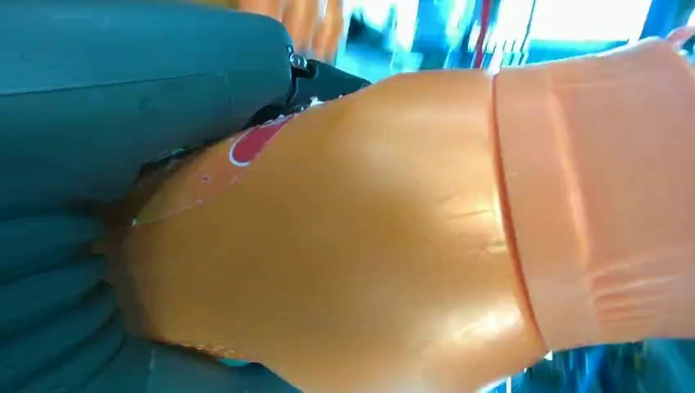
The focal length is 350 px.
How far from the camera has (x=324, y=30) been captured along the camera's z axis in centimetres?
52.1
